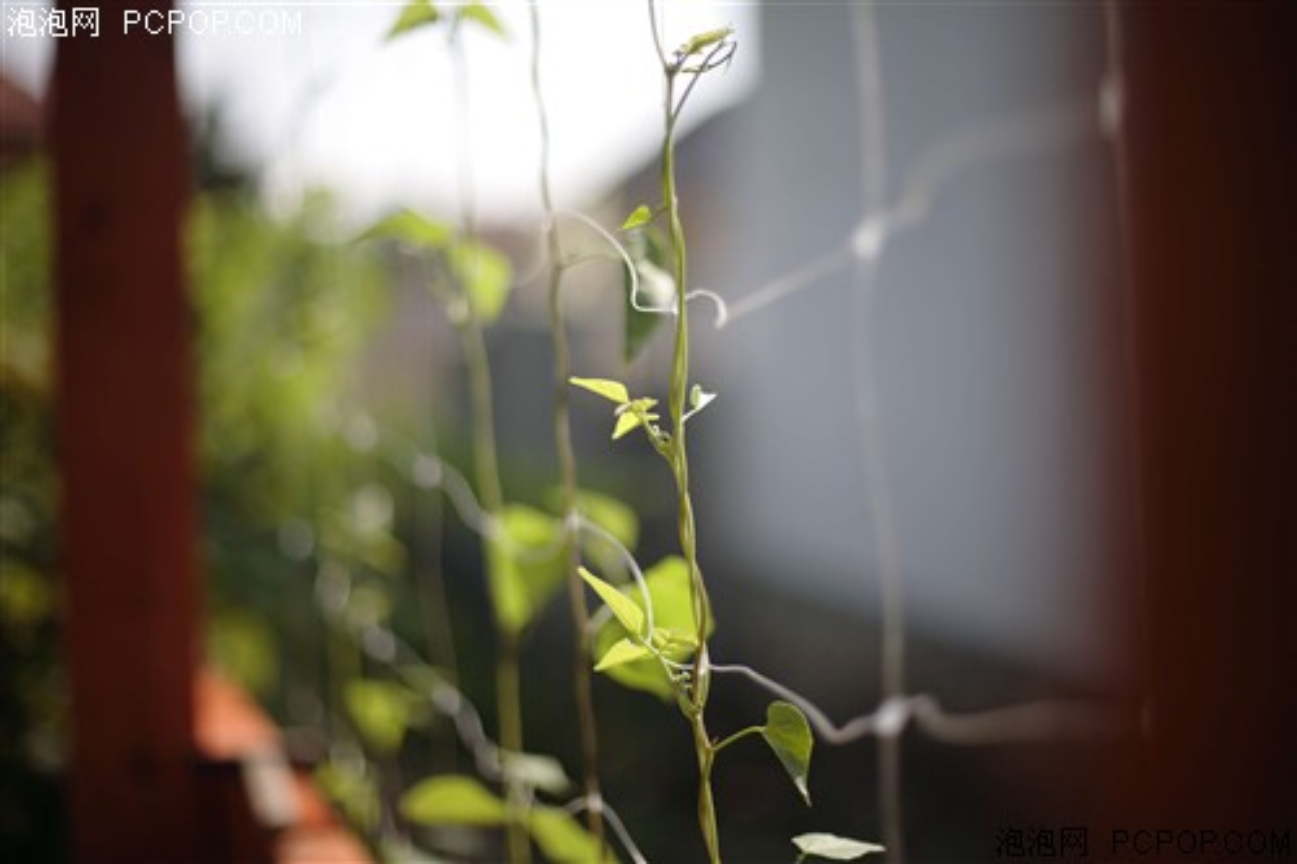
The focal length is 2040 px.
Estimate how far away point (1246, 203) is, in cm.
56.4
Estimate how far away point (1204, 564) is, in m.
0.567
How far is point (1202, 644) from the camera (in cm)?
57.0
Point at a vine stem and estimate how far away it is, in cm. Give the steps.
Position in the image: (680, 460)
Endpoints: (649, 1), (712, 857)
Apparent size = √((712 − 649)² + (857 − 1)²) = 858 px
Physical size ≈ 26.0 cm
Distance = focal length × physical size / apparent size = 2040 × 26.0 / 858 = 61.8 cm
